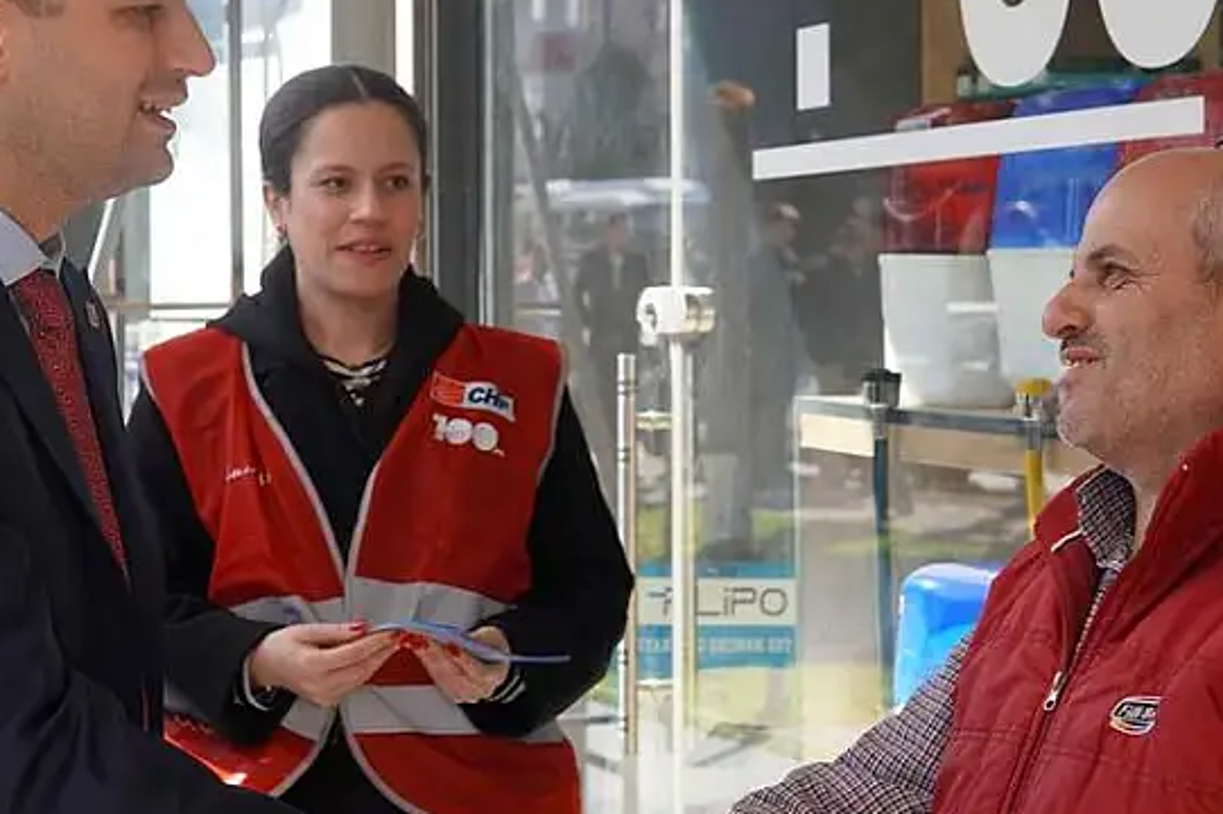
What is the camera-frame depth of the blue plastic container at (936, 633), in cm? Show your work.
Opposite edges: (955, 562), (901, 703)
Physical size across the line of sight ≈ 21.0 cm
Size in pixels = √((955 - 901)² + (703 - 562)²) = 151 px
Focal length ≈ 2590 px
Depth = focal length × physical size / size in pixels = 2590 × 21.0 / 151 = 360.2 cm
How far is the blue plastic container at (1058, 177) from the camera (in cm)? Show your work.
Opposite edges: (1139, 84), (991, 250)
Physical size across the line of sight ≈ 27.5 cm
Size in pixels = √((1139 - 991)² + (250 - 84)²) = 222 px
Depth = focal length × physical size / size in pixels = 2590 × 27.5 / 222 = 320.8 cm
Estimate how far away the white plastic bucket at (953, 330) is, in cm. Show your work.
Opposite edges: (944, 253), (944, 408)
Physical size across the line of sight ≈ 21.0 cm
Size in pixels = 408 - 253 = 155 px
Depth = focal length × physical size / size in pixels = 2590 × 21.0 / 155 = 350.9 cm
